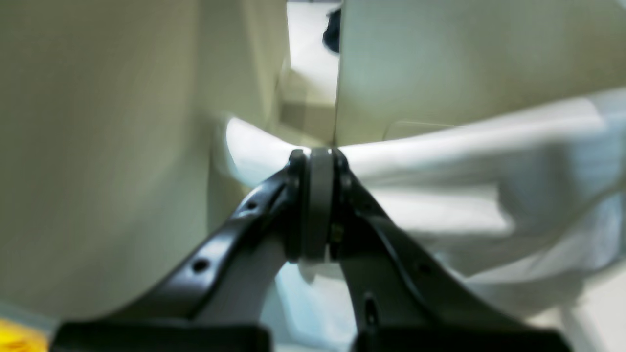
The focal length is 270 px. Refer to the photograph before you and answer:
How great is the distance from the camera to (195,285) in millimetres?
57
